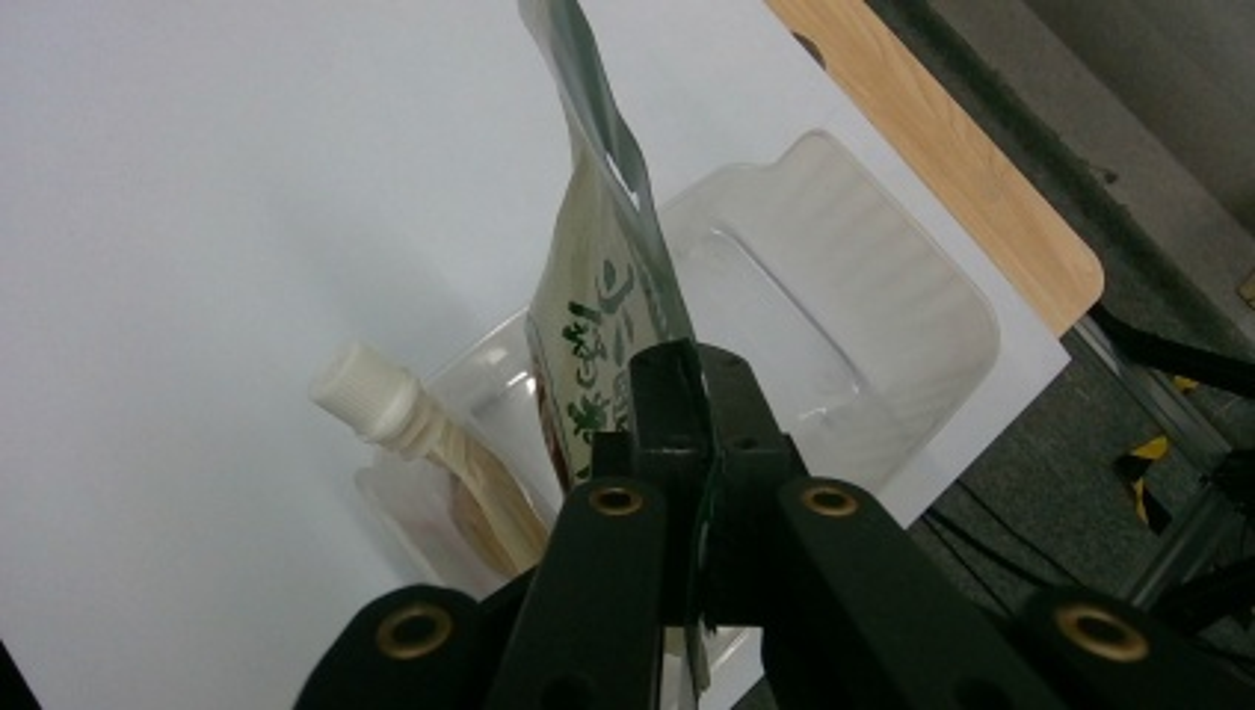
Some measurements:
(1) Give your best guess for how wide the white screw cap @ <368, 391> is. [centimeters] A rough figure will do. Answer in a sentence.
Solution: For the white screw cap @ <368, 391>, the width is 2cm.
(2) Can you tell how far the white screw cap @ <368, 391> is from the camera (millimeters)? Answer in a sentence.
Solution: Looking through the camera, the white screw cap @ <368, 391> is about 137mm away.
